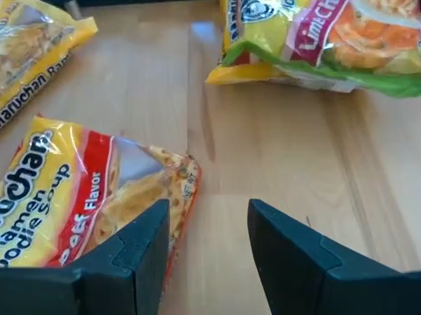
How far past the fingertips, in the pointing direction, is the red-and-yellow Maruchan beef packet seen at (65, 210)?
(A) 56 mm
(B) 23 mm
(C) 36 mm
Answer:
(C) 36 mm
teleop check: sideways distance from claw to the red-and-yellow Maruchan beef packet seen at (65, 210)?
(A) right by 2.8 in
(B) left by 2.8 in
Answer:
(B) left by 2.8 in
